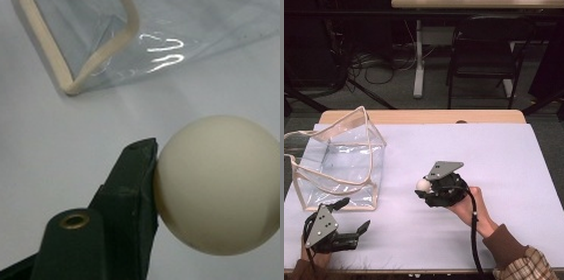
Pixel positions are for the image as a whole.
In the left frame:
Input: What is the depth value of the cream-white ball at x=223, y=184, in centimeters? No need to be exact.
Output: 7 centimeters.
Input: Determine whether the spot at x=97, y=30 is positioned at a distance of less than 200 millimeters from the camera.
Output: No.
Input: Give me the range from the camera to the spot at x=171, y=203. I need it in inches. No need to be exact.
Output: 3 inches.
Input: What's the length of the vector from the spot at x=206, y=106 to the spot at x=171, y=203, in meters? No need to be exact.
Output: 0.17 meters.
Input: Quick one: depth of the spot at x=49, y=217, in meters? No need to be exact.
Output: 0.19 meters.
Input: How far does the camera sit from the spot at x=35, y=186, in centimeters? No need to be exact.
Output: 20 centimeters.
